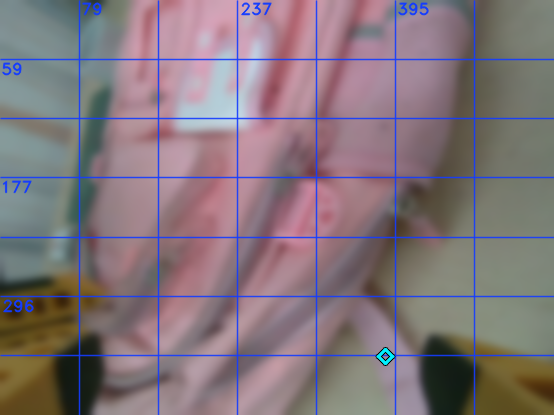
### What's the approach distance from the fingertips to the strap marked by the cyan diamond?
73 mm

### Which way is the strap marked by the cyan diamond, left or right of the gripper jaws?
Right

